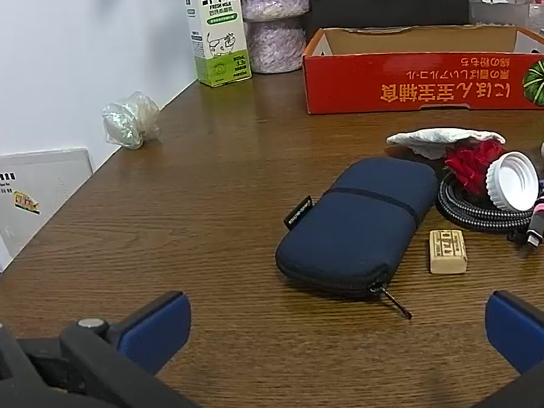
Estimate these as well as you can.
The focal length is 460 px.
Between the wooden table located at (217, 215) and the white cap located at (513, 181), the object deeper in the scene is the wooden table.
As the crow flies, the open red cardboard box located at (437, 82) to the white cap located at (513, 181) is 24.2 centimeters.
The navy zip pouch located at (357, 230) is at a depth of 26.8 centimeters.
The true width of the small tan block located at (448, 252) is 2.3 centimeters.
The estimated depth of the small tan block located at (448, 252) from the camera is 26.9 centimeters.
